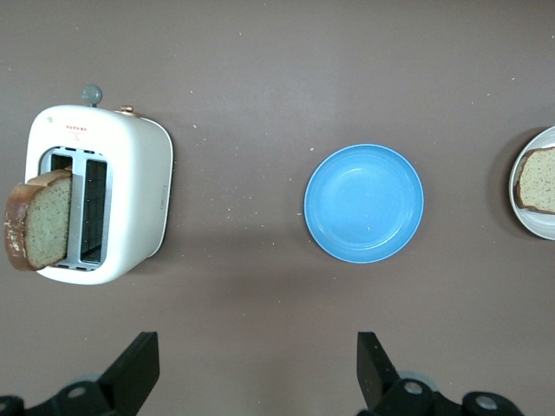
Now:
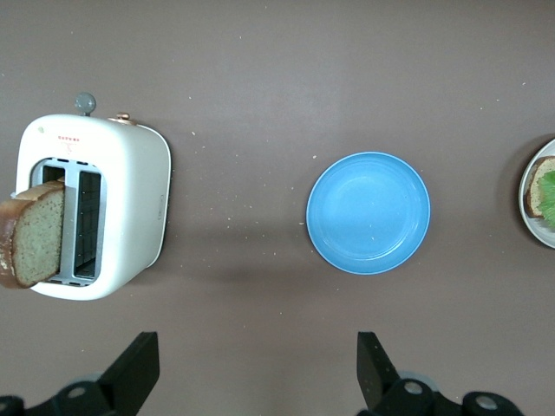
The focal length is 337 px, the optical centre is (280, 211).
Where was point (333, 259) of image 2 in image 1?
[330, 248]
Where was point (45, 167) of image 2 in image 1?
[53, 156]
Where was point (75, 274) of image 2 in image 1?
[82, 259]
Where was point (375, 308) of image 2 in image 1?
[370, 296]
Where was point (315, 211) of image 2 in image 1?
[312, 201]
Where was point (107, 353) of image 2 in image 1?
[110, 341]
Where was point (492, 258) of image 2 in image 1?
[484, 248]
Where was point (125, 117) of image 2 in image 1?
[129, 110]
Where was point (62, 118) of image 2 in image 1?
[70, 108]
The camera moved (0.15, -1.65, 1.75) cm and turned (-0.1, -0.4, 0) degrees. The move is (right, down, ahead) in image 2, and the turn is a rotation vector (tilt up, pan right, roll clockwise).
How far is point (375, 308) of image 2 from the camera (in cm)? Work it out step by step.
In image 1: (370, 296)
Lens distortion: small
With the camera's turn undone = (370, 296) rotated by (0.1, 0.4, 0) degrees = (372, 296)
Shift in y = 296 - 308 = -12 px
Pixels from centre = 296 - 211 = 85 px
Depth = (focal length * move down - pixels from centre * move ahead) / shift = (337 * (-1.65) - 85 * 1.75) / (-12) = (-556.05 - 148.75) / (-12) = -704.8 / (-12) = 58.7 cm
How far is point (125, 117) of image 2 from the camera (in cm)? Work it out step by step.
In image 1: (129, 110)
Lens distortion: small
With the camera's turn undone = (129, 110) rotated by (0.1, 0.4, 0) degrees = (132, 110)
Shift in x = 132 - 125 = 7 px, too small to triangulate
Estimated depth ~ 48.3 cm
